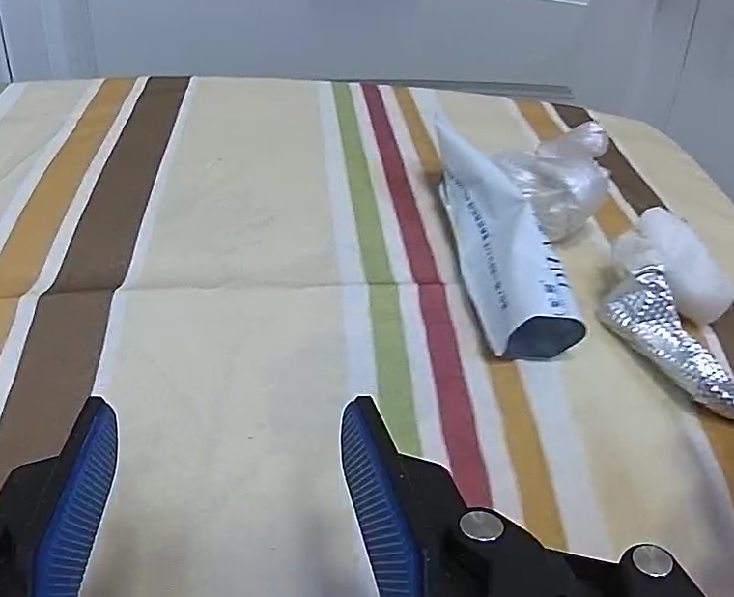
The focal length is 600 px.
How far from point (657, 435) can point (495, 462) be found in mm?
68

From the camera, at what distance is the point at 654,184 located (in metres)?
0.34

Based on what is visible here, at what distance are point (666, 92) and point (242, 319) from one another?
0.72m

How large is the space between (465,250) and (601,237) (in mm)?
88

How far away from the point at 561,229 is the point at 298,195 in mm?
125

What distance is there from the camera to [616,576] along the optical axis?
3.06 inches

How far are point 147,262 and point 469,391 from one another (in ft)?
0.45

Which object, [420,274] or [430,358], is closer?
[430,358]

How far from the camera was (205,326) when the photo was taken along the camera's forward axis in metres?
0.21

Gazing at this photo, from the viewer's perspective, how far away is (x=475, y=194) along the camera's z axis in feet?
0.84

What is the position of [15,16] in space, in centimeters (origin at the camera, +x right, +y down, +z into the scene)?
(-34.4, -28.9, 47.8)

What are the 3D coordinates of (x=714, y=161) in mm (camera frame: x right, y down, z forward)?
(444, -157, 642)

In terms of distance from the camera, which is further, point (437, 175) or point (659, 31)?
point (659, 31)

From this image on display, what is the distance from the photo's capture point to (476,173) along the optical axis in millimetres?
256

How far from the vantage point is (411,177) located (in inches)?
11.96

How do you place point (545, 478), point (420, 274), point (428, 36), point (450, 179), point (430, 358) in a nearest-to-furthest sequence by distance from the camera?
point (545, 478), point (430, 358), point (420, 274), point (450, 179), point (428, 36)

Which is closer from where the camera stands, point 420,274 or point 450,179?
point 420,274

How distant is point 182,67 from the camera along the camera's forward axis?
0.57 metres

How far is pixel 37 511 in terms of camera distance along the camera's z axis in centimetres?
7.7

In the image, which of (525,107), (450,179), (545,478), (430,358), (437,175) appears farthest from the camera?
(525,107)

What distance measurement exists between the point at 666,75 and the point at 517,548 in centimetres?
79.2

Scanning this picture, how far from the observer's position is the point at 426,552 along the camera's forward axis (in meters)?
0.08

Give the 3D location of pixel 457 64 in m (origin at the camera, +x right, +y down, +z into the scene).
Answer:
(0.114, -0.267, 0.653)
